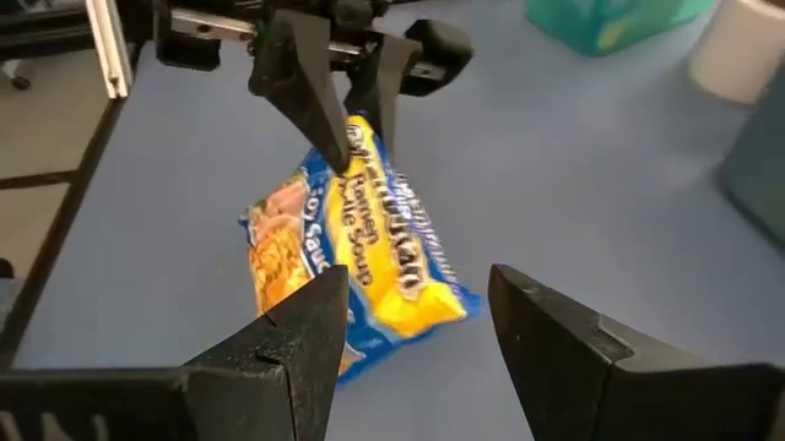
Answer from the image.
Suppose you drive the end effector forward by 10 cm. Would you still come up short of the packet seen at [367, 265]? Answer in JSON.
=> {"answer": false}
